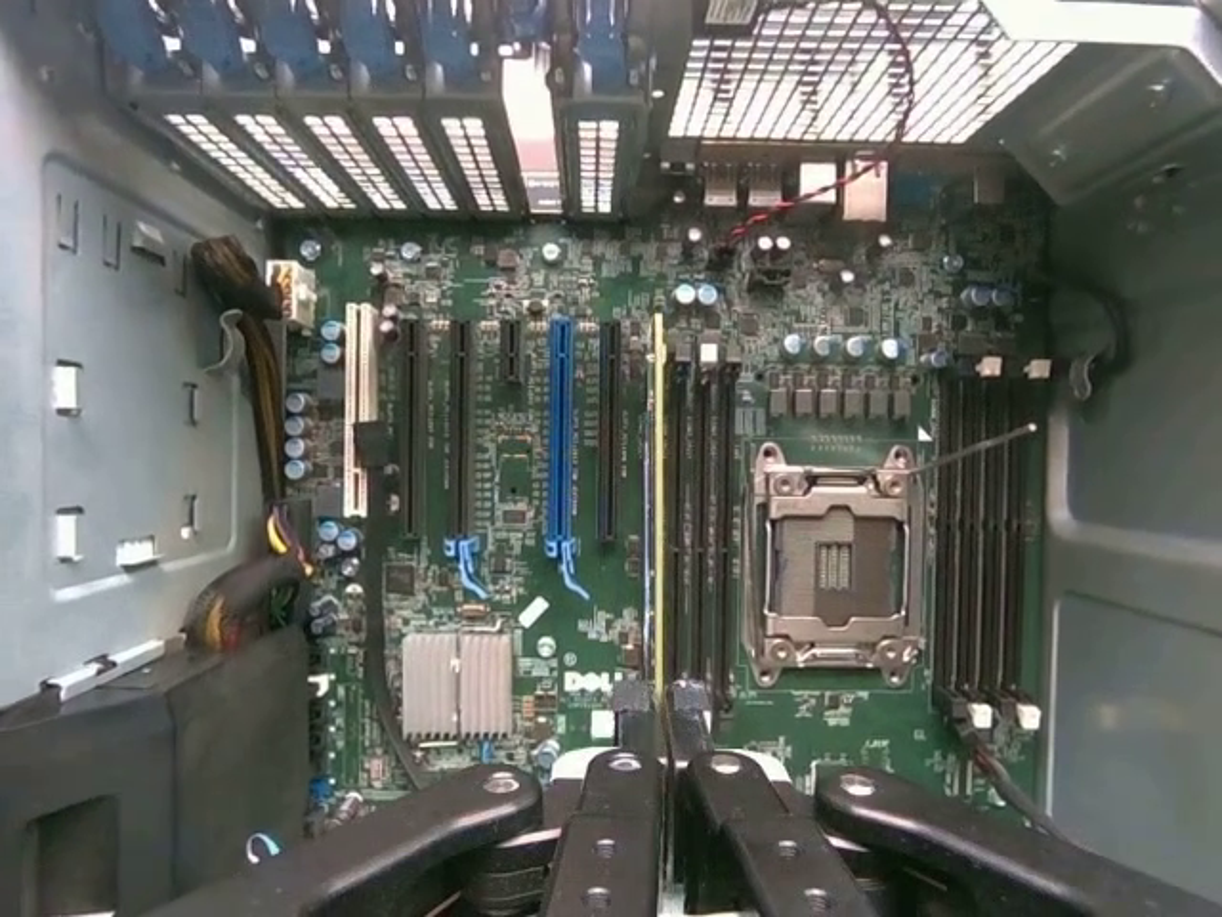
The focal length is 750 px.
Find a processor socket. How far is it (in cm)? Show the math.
Position in the image: (833, 543)
Edge pixels: (832, 666), (835, 468)
Span in pixels = √((835 − 832)² + (666 − 468)²) = 198 px
Real span ≈ 8.3 cm
Distance from the camera = focal length × real span ÷ span in pixels = 750 × 8.3 ÷ 198 = 31.4 cm
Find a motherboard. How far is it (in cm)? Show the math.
Position in the image: (608, 526)
Edge pixels: (293, 490), (1041, 490)
Span in pixels = 1041 − 293 = 748 px
Real span ≈ 31.8 cm
Distance from the camera = focal length × real span ÷ span in pixels = 750 × 31.8 ÷ 748 = 31.9 cm
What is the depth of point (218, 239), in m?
0.25
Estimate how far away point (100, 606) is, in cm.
20.7
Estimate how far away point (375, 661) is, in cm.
30.9
